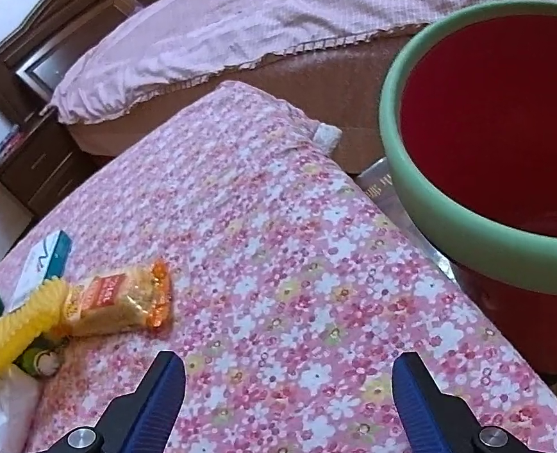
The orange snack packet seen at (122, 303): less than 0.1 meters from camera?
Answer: No.
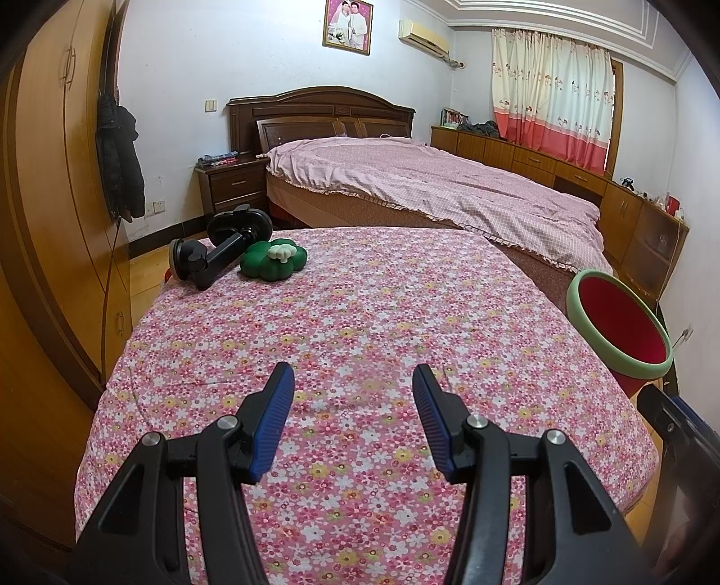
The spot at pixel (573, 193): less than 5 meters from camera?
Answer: Yes.
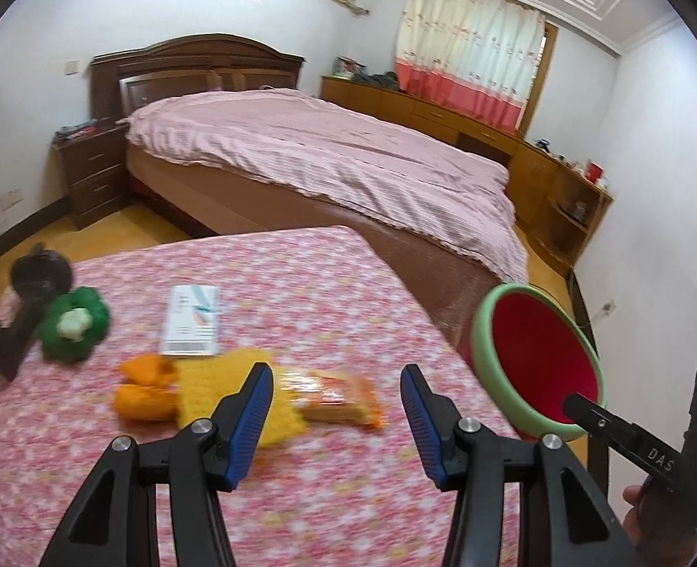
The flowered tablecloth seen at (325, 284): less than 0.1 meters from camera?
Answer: No.
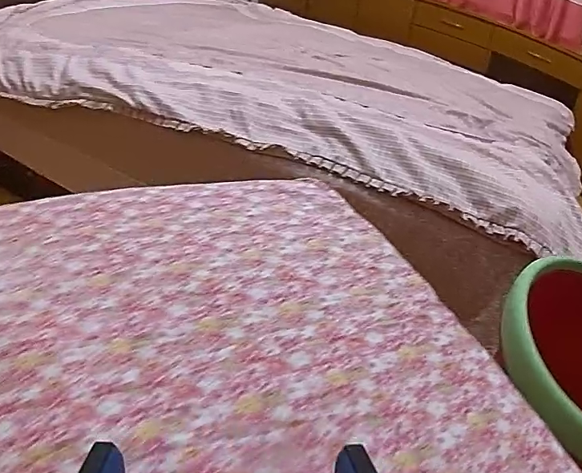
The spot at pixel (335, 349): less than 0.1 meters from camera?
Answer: No.
